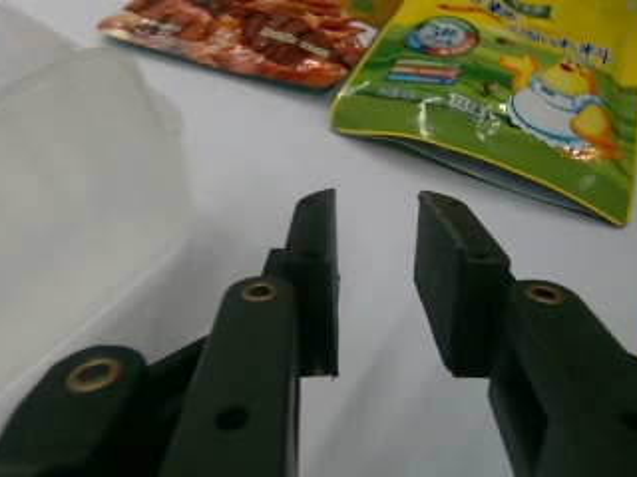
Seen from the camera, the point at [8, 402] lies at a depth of 0.149 m.
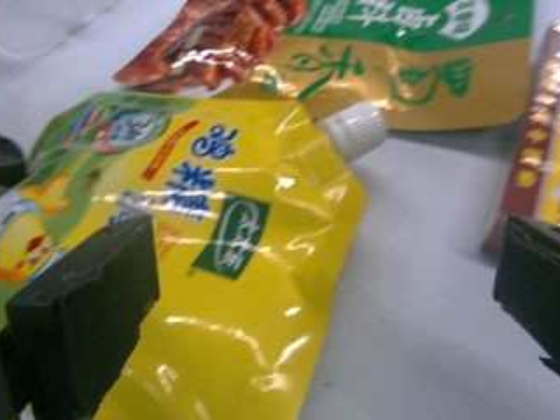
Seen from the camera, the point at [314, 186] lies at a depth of 0.155 m.
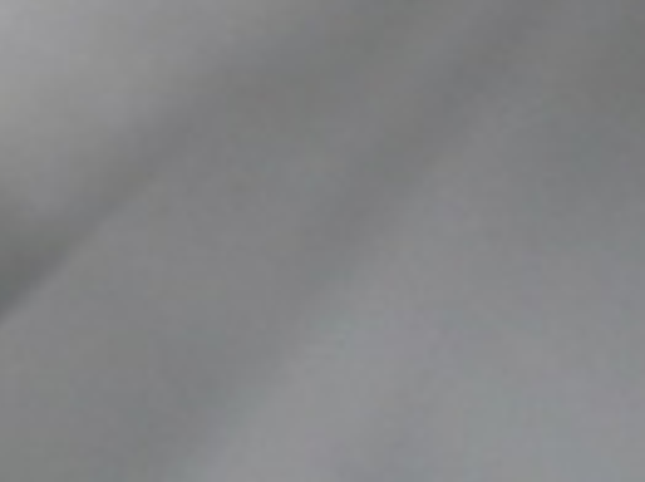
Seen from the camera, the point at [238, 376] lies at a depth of 0.181 m.
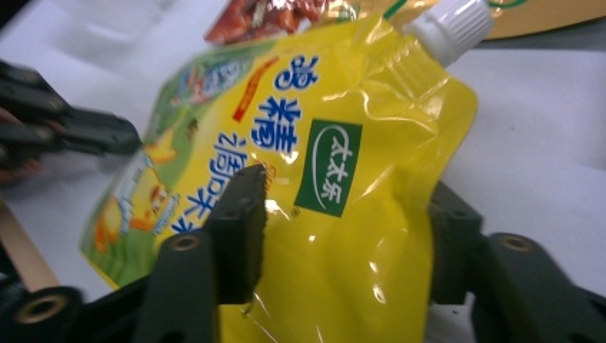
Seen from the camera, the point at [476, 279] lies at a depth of 0.070 m.
